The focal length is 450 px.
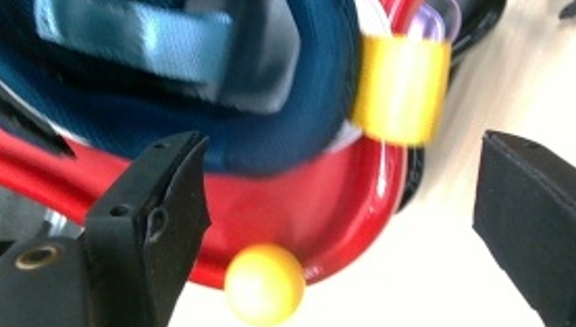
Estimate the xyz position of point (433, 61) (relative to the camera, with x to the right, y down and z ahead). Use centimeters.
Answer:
(2.7, -1.9, 8.2)

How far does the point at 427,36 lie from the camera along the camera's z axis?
1.179 feet

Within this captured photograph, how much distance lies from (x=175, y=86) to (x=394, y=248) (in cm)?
39.9

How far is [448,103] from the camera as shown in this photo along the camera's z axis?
1.555 ft

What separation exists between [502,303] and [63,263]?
488 millimetres

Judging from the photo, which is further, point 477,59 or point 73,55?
point 477,59

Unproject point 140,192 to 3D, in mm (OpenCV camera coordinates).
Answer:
(-24, 5, 75)

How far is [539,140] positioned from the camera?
1.471ft

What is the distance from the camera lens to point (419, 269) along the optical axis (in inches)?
19.25

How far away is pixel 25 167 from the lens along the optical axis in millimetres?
184

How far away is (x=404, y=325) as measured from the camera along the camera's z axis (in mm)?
495

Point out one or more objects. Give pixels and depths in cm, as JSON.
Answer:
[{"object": "yellow ball knob", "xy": [265, 284], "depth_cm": 16.8}]

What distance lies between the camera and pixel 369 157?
0.184m

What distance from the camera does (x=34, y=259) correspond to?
0.067 meters

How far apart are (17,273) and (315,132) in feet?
0.182

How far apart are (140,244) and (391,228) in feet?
1.479

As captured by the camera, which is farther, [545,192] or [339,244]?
[339,244]

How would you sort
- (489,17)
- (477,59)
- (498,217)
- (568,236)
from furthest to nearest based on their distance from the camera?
(477,59)
(489,17)
(498,217)
(568,236)
